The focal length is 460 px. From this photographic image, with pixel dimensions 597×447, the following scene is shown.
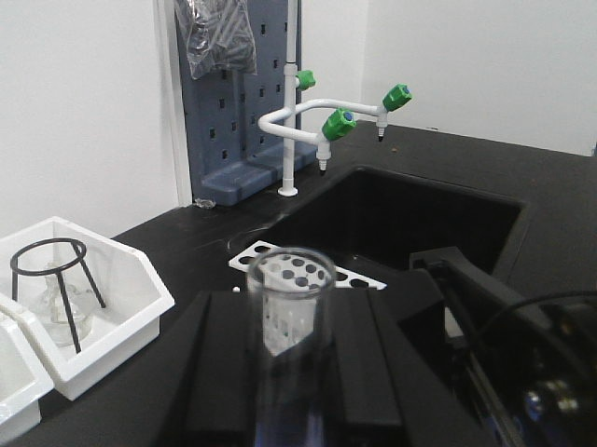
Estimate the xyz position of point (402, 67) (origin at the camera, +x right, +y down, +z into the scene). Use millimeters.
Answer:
(350, -435, 1433)

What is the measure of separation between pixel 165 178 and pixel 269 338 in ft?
2.81

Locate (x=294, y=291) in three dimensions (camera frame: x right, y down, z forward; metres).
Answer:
(0.001, 0.019, 0.102)

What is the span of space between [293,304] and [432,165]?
3.771 feet

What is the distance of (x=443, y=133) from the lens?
4.689 ft

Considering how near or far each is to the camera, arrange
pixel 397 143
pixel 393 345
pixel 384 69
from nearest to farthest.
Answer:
pixel 393 345 → pixel 397 143 → pixel 384 69

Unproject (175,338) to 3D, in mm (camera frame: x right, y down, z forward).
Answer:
(-23, 27, 94)

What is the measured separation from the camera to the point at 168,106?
865 millimetres

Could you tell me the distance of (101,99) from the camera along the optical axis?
752 mm

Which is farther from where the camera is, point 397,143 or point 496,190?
point 397,143

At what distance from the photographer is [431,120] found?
4.754 ft

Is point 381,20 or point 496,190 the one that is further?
point 381,20

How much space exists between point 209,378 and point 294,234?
2.887ft

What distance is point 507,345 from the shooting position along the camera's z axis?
0.23m

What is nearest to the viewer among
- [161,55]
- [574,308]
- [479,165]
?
[574,308]

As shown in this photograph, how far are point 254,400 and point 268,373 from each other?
0.051ft

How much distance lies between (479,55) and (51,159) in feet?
3.72

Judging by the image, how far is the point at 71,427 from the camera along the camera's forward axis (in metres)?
0.07

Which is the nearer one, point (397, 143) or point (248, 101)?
point (248, 101)

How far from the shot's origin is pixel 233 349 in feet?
0.30

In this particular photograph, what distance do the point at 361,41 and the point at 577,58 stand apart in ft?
1.95

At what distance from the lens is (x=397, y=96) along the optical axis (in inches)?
35.38

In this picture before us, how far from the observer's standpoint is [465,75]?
4.401 ft
